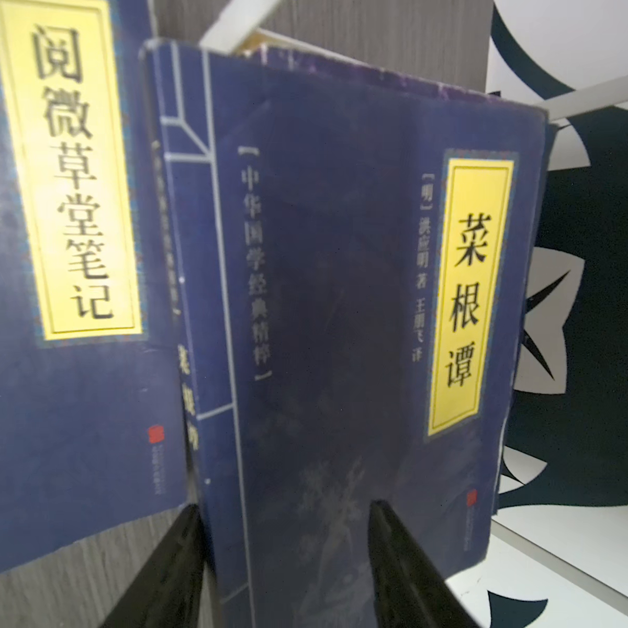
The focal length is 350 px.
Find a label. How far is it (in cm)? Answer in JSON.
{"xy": [52, 37], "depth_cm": 9.5}
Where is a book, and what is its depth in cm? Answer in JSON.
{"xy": [348, 199], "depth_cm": 9.9}
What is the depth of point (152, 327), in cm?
12.8
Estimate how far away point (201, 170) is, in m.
0.076
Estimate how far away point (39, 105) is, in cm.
9.9
